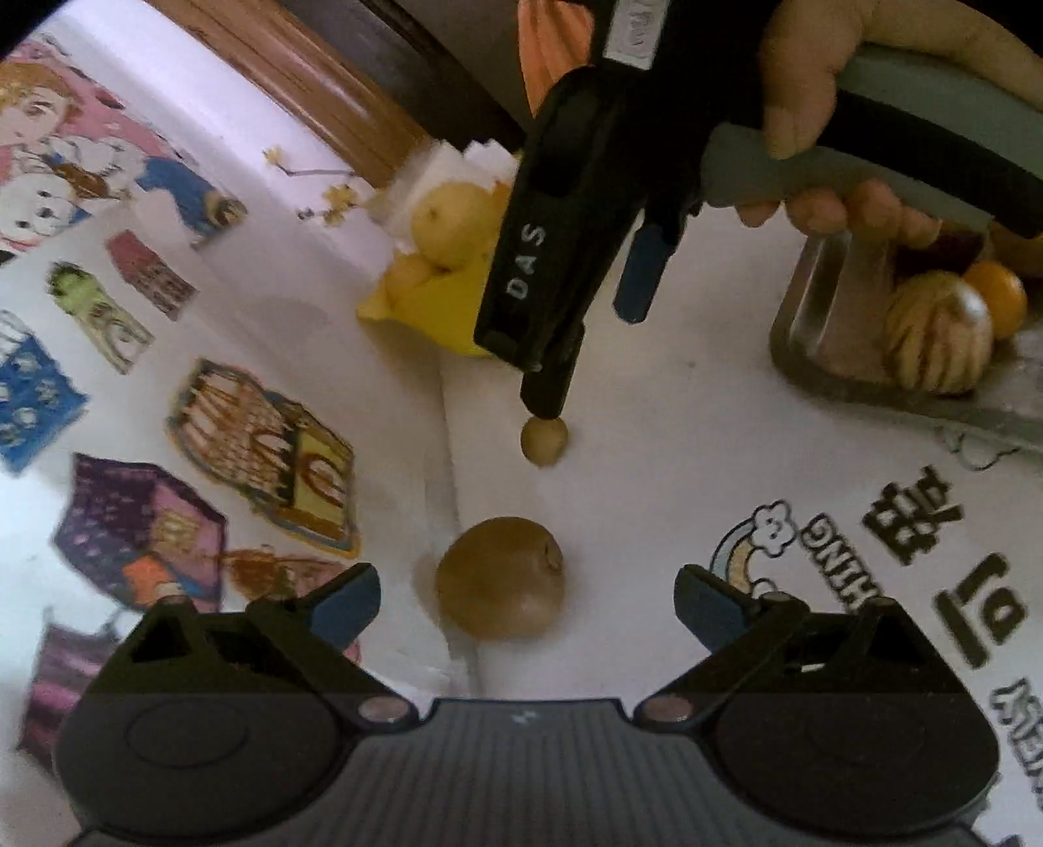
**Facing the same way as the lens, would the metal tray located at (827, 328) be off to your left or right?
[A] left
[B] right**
B

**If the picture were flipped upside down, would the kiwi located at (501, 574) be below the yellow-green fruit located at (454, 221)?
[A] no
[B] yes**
A

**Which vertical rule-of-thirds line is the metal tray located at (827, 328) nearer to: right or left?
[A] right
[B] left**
A

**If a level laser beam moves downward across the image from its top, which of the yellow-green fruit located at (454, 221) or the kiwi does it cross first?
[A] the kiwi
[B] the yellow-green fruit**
B

